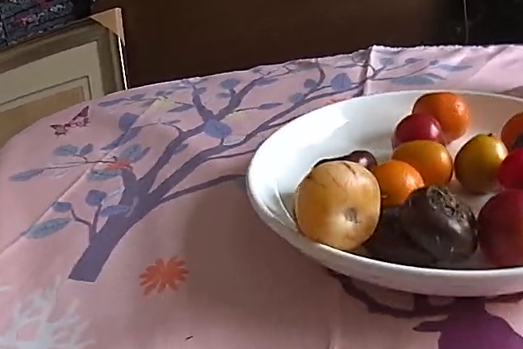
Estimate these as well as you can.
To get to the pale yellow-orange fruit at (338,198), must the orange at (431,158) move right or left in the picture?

left

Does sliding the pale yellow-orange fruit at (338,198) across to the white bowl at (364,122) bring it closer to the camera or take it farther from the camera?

farther

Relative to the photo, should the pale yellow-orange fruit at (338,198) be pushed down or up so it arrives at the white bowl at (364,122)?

up

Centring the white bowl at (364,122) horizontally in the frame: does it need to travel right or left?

left

